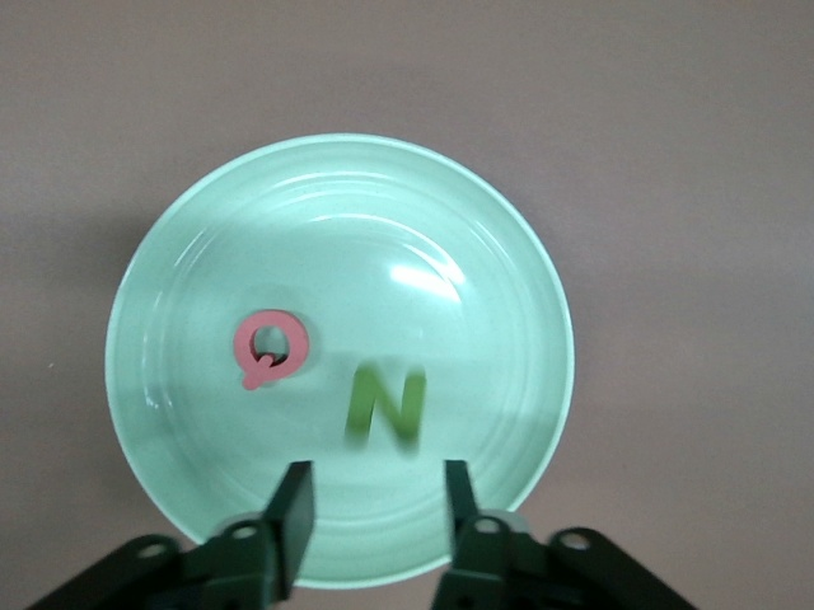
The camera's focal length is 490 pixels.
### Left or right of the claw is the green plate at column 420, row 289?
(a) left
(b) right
b

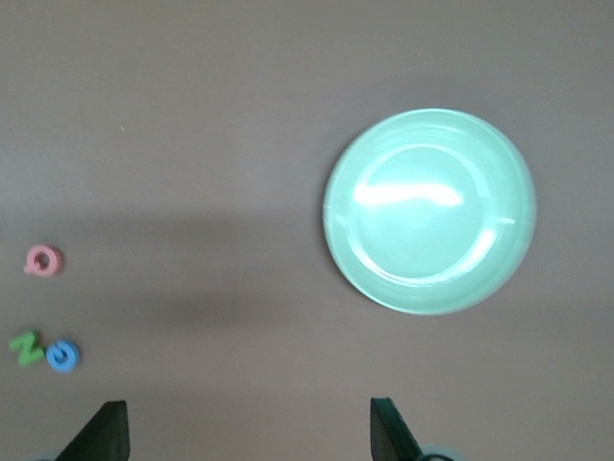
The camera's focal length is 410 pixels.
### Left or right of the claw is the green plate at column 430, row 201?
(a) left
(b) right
b

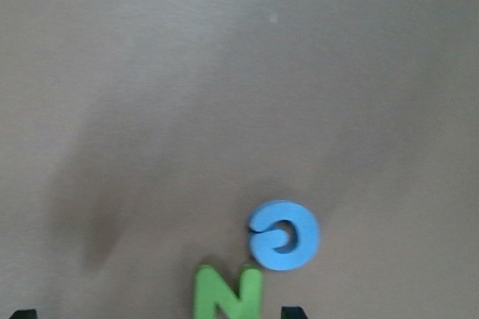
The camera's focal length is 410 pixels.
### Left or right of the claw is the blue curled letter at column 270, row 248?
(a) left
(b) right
b

